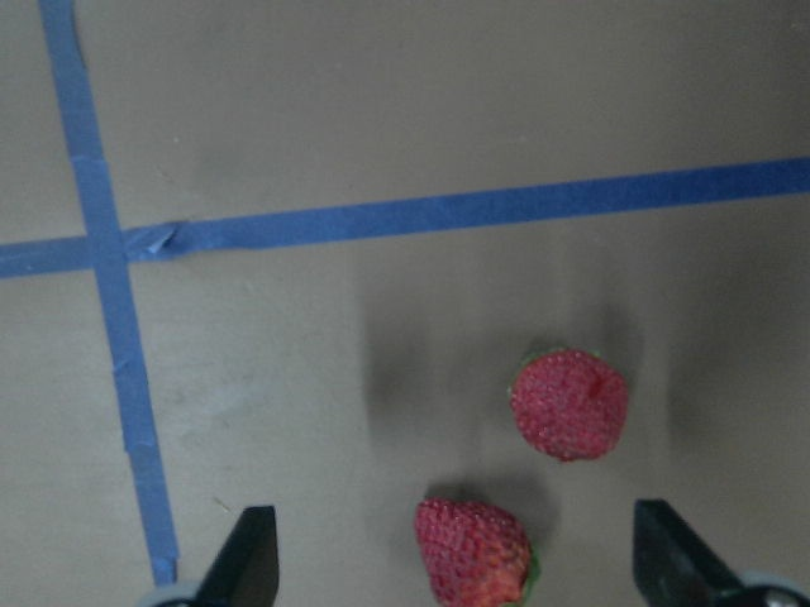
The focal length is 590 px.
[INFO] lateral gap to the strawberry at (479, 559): 0.8 centimeters right.
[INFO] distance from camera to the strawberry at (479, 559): 16.1 centimeters.
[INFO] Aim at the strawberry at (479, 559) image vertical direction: Down.
